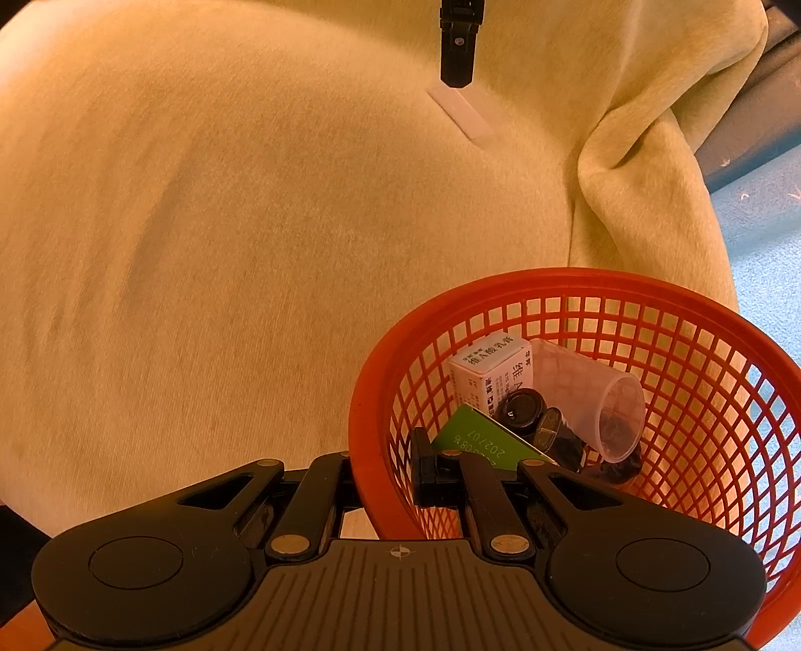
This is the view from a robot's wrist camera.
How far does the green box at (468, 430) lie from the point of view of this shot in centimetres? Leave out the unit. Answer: 15.1
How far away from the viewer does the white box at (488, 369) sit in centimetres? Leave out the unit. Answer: 18.5
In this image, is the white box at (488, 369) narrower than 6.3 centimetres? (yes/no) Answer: yes
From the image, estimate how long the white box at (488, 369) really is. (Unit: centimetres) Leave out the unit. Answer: 5.1
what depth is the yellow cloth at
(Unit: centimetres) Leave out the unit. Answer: 22.9
